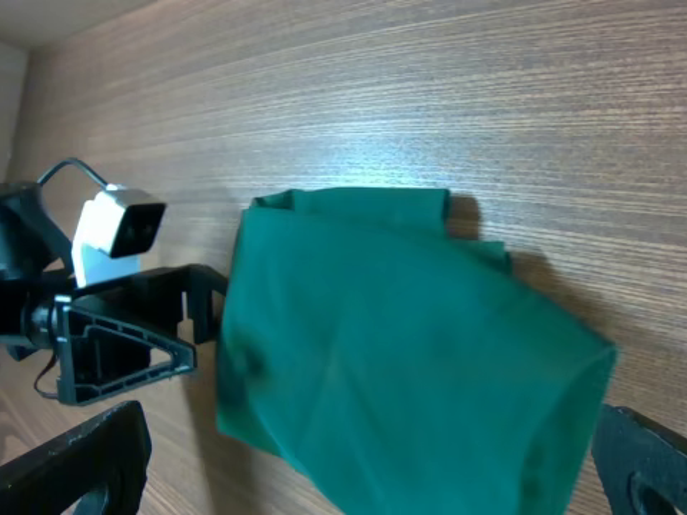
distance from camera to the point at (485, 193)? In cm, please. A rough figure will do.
27

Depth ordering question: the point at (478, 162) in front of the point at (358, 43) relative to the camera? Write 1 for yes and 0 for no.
1

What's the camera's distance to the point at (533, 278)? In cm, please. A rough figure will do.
25

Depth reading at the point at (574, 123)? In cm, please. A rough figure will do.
24

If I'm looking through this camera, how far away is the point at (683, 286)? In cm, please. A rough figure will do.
20

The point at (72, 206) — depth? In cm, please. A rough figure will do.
66

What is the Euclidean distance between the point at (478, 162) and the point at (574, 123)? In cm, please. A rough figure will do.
6

